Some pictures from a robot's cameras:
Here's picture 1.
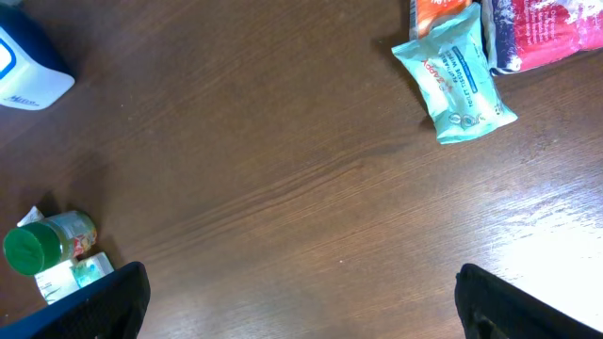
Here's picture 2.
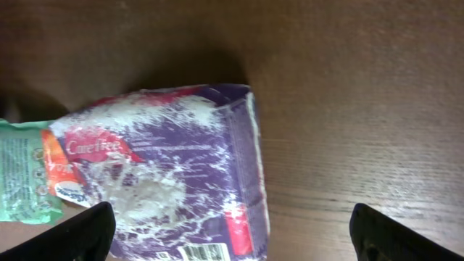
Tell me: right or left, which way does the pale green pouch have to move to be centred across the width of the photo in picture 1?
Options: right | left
left
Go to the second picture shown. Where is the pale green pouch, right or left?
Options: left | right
left
